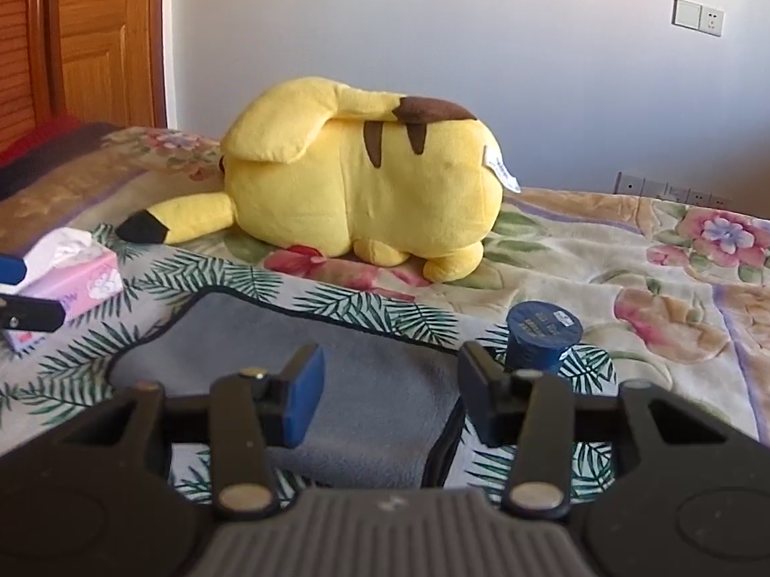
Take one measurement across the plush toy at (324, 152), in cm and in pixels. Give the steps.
Physical size ≈ 21.9 cm
Edges: (312, 247), (334, 82)
Apparent size = √((334 - 312)² + (247 - 82)²) = 166 px
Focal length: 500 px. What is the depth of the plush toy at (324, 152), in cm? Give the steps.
Depth = focal length × physical size / apparent size = 500 × 21.9 / 166 = 66.0 cm
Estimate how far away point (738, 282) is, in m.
0.635
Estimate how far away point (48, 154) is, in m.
0.774
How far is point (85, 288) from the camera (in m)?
0.455
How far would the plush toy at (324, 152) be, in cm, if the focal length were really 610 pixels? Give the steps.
Depth = focal length × physical size / apparent size = 610 × 21.9 / 166 = 80.5 cm
